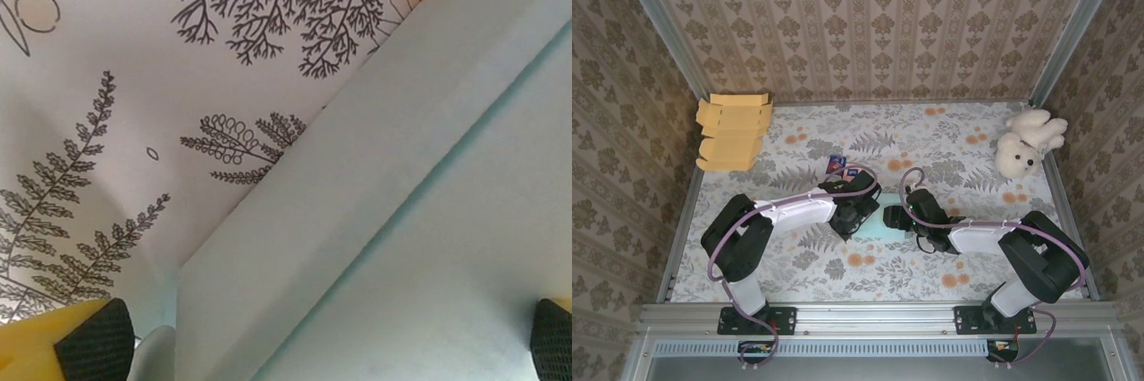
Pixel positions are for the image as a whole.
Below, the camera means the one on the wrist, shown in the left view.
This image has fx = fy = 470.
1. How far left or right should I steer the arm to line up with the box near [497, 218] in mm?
29 to the right
